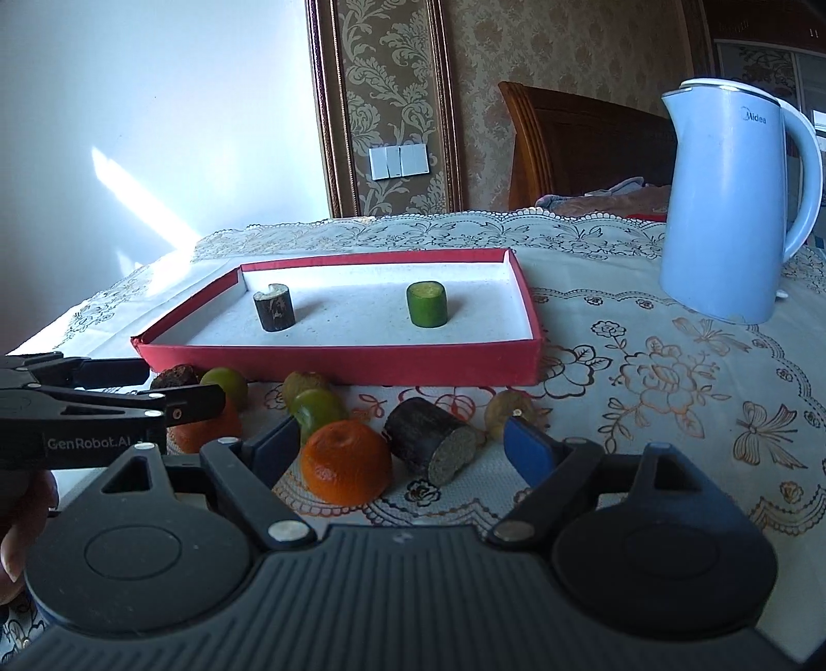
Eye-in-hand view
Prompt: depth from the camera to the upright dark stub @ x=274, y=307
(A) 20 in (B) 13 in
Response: B

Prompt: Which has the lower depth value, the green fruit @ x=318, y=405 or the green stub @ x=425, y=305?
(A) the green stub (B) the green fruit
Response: B

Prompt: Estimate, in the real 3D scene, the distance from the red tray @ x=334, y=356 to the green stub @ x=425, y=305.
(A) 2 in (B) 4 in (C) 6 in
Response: B

